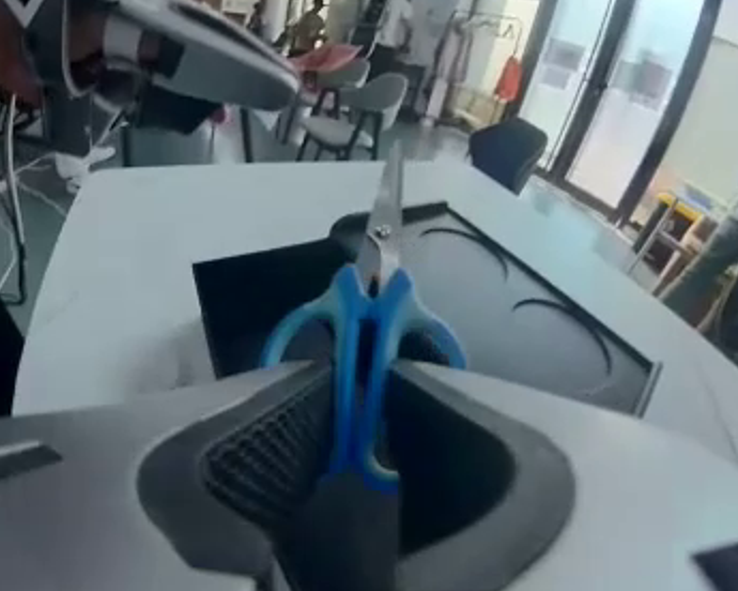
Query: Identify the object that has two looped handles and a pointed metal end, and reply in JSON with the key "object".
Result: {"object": "scissors"}
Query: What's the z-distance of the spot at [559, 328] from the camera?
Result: ~24.3 cm.
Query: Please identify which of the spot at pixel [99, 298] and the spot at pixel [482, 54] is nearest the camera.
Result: The spot at pixel [99, 298].
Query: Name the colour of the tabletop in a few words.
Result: White or very light grey.
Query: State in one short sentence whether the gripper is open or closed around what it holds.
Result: The gripper is closed on the object it is holding.
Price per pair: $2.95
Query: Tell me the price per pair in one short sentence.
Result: The price per pair is $2.95.
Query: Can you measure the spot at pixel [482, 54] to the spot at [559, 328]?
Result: ~408.7 cm.
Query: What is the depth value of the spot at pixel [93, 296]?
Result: ~23.5 cm.
